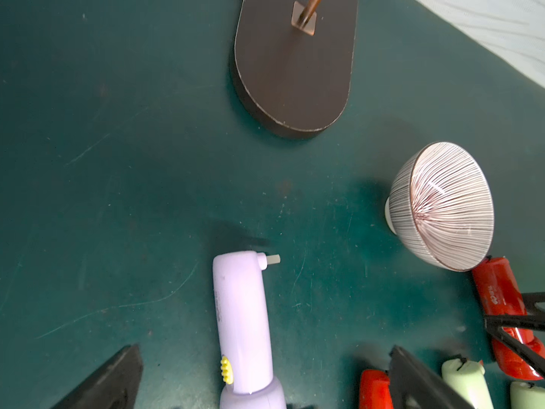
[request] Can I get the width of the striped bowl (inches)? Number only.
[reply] 4.5
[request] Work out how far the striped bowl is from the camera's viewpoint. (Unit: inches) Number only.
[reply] 10.8
